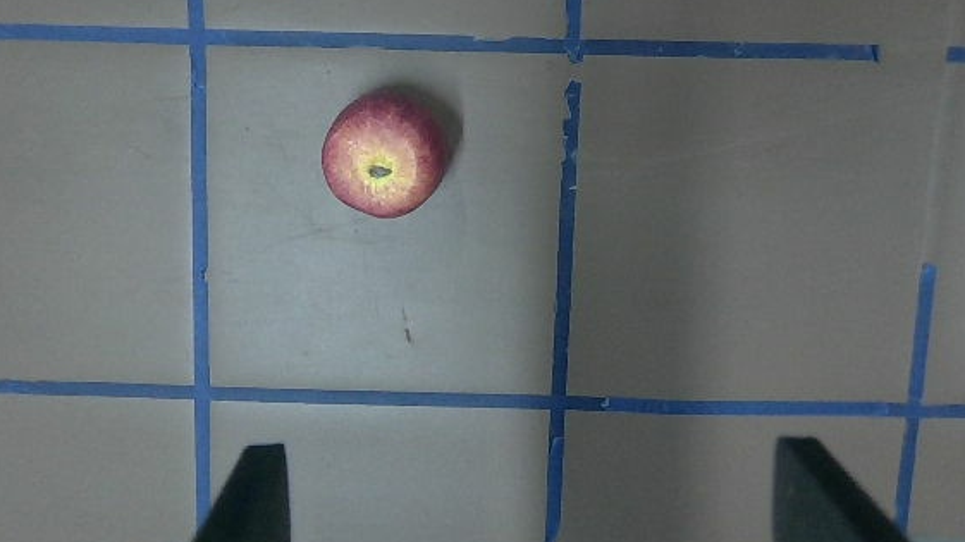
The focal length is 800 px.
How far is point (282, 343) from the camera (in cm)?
53.5
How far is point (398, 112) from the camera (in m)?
0.454
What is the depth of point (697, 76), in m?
0.506
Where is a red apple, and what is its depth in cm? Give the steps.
Pixel: (384, 152)
Opposite edges: (351, 205), (420, 102)
Apparent size = √((420 - 351)² + (205 - 102)²) = 124 px
Real size ≈ 7.3 cm
Distance from the camera = focal length × real size / apparent size = 800 × 7.3 / 124 = 47.1 cm
